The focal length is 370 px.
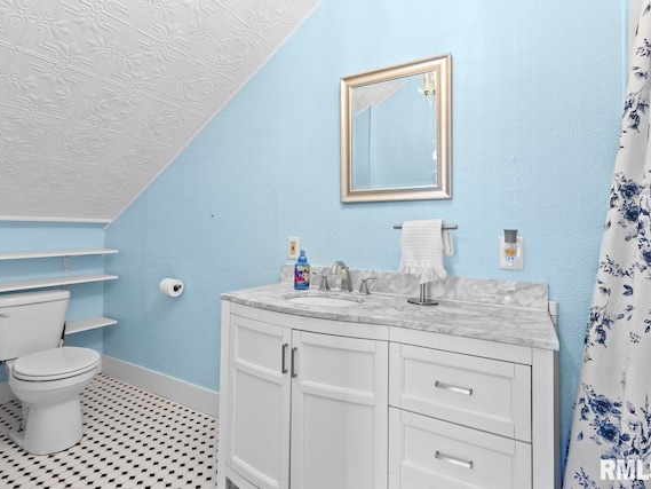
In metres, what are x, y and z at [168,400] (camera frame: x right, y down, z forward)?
(-1.02, 1.02, 2.41)

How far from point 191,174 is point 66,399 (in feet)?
4.57

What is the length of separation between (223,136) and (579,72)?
1746 mm

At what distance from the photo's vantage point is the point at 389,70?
1.67 meters

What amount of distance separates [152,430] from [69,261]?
54.1 inches

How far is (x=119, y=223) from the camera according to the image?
8.89 ft

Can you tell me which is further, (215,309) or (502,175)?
(215,309)

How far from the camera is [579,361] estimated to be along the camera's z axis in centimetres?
132

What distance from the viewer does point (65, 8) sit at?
1.40 meters

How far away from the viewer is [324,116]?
1.87 meters

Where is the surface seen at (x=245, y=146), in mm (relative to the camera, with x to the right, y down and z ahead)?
(-461, -566, 2128)

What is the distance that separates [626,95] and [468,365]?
96 centimetres

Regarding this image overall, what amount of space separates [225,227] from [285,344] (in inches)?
41.6

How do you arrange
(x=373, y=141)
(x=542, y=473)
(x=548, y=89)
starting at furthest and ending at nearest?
1. (x=373, y=141)
2. (x=548, y=89)
3. (x=542, y=473)

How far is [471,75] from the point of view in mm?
1510

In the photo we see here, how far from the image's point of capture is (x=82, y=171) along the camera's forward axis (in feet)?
7.07

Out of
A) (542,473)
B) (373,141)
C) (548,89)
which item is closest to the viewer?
(542,473)

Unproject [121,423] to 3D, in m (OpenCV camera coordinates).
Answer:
(-1.17, 1.02, 2.11)

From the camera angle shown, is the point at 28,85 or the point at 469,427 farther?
the point at 28,85

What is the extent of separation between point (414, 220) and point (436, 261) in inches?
9.4

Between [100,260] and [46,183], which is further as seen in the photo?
[100,260]

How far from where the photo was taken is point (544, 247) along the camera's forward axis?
138 cm

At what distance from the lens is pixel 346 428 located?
1.24m
